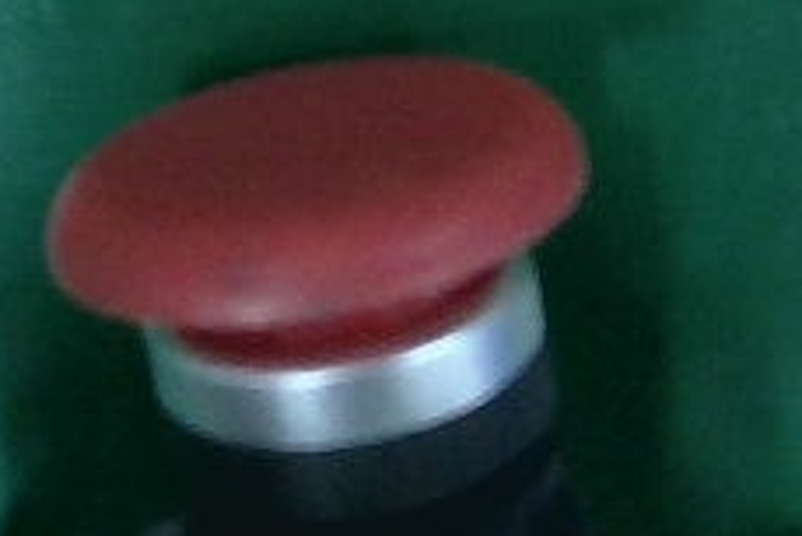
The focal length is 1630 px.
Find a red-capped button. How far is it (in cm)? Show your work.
Position in the image: (327, 204)
Opposite edges: (52, 266), (581, 161)
Span in pixels = √((581 − 52)² + (266 − 161)²) = 539 px
True span ≈ 4.1 cm
Distance = focal length × true span / span in pixels = 1630 × 4.1 / 539 = 12.4 cm
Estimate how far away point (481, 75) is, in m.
0.130
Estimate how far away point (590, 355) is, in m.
0.144
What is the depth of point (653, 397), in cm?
14.4
